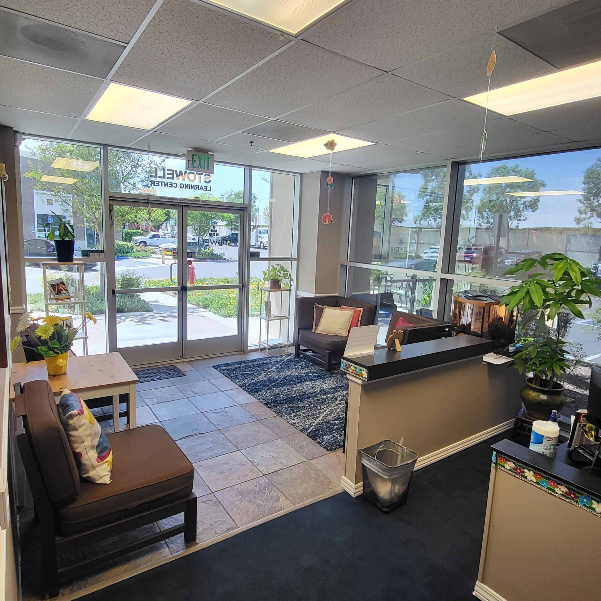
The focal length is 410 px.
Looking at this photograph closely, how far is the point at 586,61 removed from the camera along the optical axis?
6.79 ft

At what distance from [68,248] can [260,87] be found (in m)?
2.91

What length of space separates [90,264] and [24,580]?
3.47m

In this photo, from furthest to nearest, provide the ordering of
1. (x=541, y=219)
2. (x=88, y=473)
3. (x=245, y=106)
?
(x=541, y=219) → (x=245, y=106) → (x=88, y=473)

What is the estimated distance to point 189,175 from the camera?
5266 mm

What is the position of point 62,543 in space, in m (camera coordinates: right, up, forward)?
(-1.09, -1.11, 1.89)

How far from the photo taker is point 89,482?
2.03 meters

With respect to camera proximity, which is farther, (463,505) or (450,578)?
(463,505)

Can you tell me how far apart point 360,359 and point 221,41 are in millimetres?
1971

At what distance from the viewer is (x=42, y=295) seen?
4.53 metres

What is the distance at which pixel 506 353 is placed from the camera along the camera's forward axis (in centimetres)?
354

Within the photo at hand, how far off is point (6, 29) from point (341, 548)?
3165 mm

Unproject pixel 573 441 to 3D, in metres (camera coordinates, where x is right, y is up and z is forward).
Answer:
(1.36, -0.70, 2.06)

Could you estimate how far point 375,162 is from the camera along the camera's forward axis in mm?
4984

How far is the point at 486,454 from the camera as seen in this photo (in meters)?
3.44

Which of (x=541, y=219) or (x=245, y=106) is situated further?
(x=541, y=219)

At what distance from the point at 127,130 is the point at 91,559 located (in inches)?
138

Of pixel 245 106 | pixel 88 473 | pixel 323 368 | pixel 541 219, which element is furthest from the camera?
pixel 323 368

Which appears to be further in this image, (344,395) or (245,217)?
(245,217)

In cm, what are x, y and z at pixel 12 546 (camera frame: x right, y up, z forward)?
(-121, -103, 173)

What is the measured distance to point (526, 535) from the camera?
1850 millimetres

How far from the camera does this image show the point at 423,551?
7.61ft

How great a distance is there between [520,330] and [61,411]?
307 centimetres
